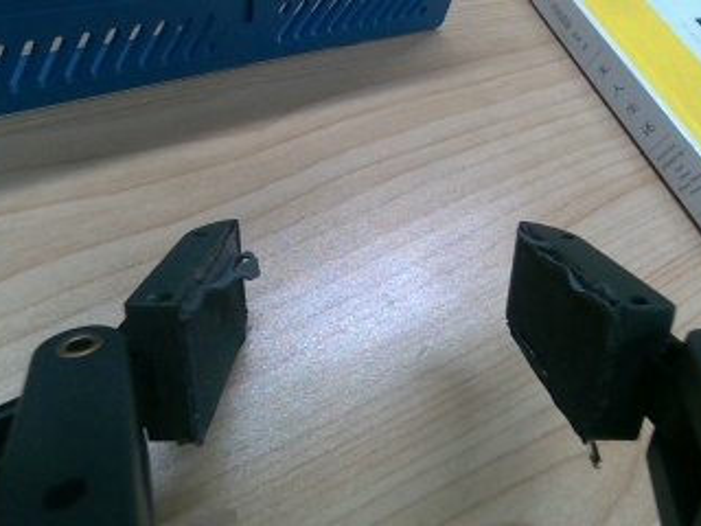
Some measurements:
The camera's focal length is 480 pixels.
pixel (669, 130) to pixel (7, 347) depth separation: 6.7 centimeters
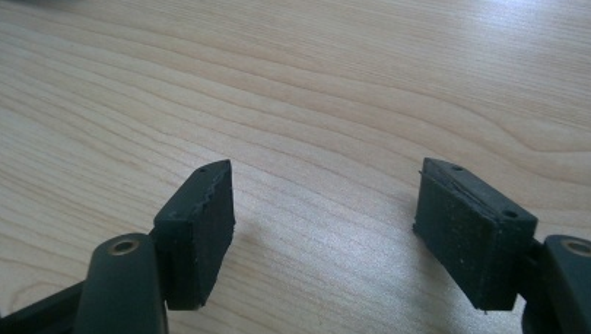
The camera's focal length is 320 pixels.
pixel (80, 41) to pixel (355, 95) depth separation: 4.7 centimeters
